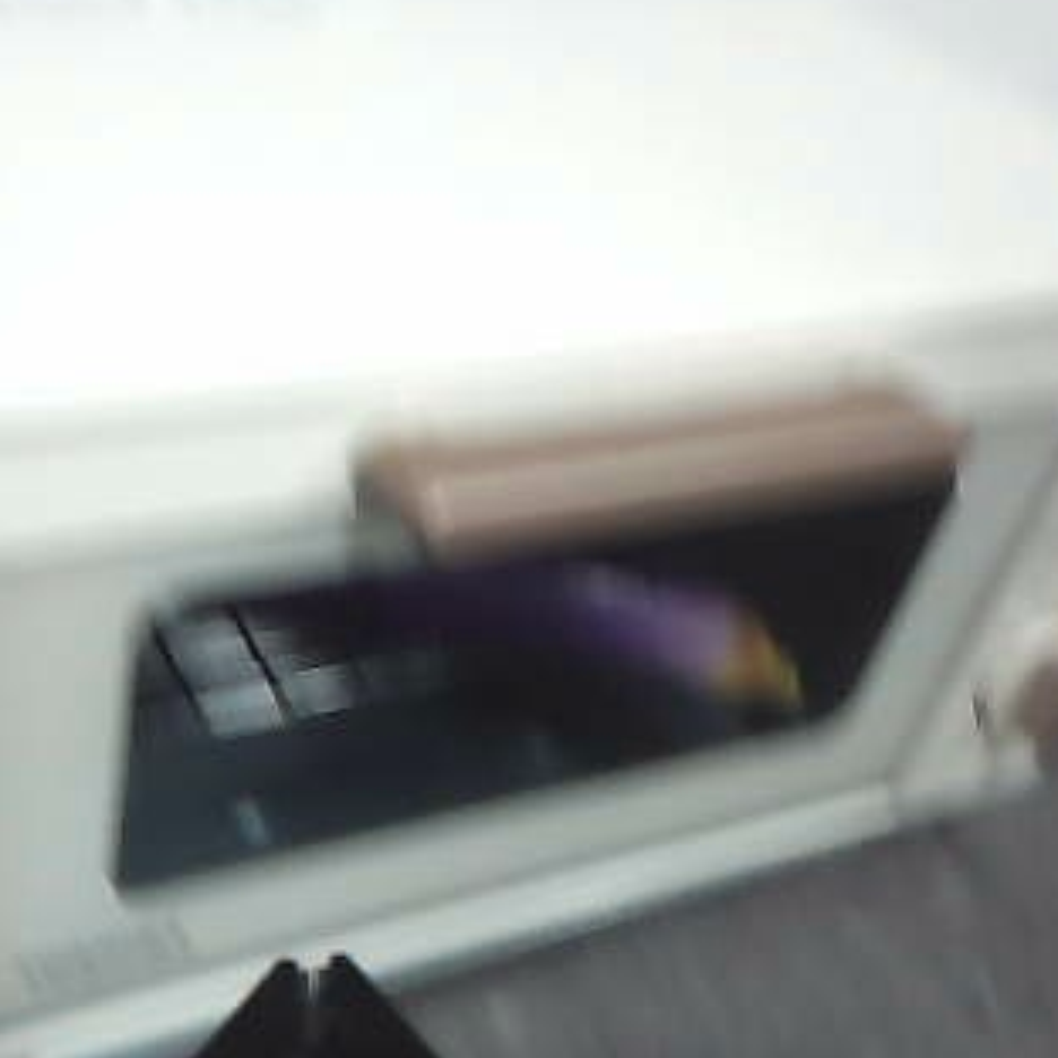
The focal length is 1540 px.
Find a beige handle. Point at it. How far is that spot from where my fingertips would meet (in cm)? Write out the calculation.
Where the fingertips would meet: at (329, 999), depth ≈ 12.3 cm
Beige handle: at (476, 500), depth ≈ 28.0 cm
Ahead = object depth − fingertip depth = 28.0 − 12.3 = 15.7 cm
Right of the fingertips ≈ 2.8 cm
Down from the fingertips ≈ -5.3 cm
Distance = √(ahead² + right² + down²) = √(15.7² + 2.8² + (-5.3)²) = 16.8 cm
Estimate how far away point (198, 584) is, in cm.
30.0
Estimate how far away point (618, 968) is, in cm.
45.8
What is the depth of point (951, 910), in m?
0.499
